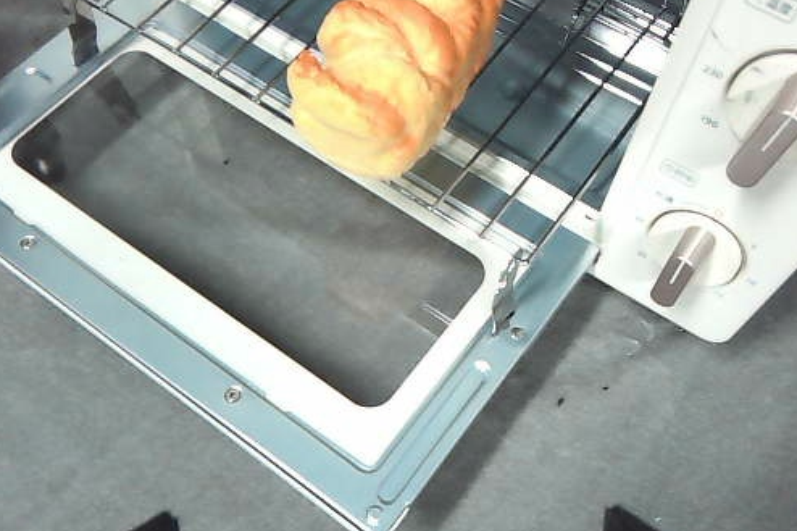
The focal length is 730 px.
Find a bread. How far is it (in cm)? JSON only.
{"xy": [404, 45], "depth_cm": 26.0}
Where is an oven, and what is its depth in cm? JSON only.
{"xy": [659, 136], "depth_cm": 24.9}
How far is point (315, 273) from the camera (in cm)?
36.7
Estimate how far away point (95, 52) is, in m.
0.377
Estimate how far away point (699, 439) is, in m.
0.330
